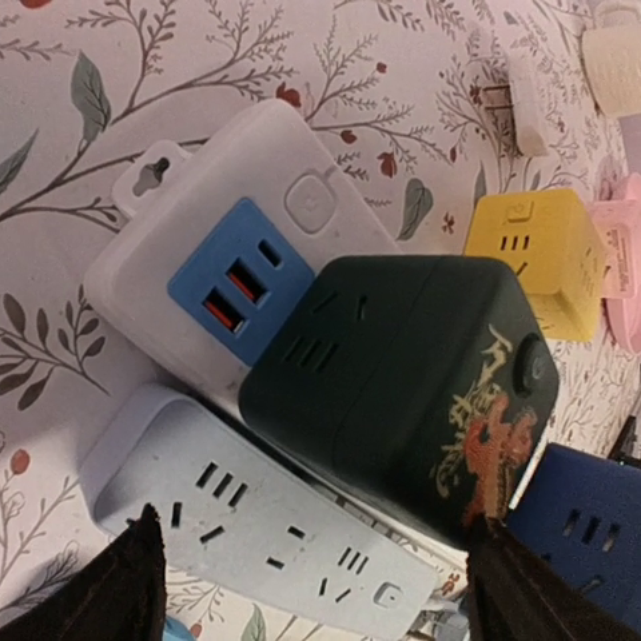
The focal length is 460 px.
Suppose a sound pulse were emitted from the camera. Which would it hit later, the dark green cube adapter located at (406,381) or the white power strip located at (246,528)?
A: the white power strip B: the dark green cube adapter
A

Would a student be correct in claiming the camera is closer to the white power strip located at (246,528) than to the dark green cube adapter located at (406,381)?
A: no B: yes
A

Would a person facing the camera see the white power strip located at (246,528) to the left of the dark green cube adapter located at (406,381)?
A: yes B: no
B

